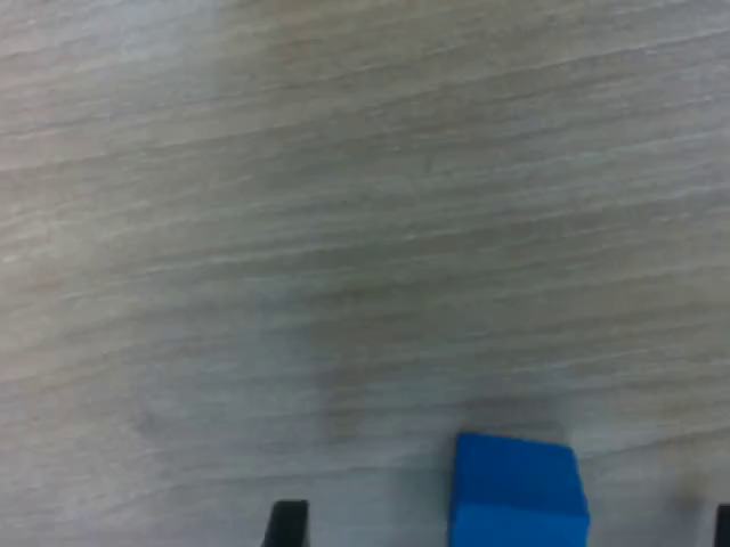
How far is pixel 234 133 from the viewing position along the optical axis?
14.7cm

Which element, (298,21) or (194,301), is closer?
(298,21)

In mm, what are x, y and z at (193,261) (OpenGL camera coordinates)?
(-38, 3, -157)

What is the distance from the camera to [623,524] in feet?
0.532

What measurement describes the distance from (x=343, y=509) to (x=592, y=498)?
58 mm

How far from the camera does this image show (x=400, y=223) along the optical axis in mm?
148

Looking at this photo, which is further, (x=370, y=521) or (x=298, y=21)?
(x=370, y=521)

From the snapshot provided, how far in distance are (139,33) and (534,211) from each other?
8.9 centimetres

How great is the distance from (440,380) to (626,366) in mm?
40

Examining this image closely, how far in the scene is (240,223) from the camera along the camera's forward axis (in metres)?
0.153

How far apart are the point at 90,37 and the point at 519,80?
88mm

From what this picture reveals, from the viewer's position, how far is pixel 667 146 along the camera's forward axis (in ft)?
0.449

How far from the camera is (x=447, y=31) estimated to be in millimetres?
136

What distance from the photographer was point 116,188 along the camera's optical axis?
15.4 cm

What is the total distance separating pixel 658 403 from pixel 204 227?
0.349 ft

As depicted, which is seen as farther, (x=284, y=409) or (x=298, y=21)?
(x=284, y=409)

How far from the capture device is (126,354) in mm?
166

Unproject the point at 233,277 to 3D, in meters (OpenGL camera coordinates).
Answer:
(-0.029, 0.000, -0.157)

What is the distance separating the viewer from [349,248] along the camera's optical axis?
0.151 metres

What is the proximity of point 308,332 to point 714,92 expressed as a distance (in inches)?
3.76

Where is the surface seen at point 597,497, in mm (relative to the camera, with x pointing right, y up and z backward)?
(53, -51, -161)
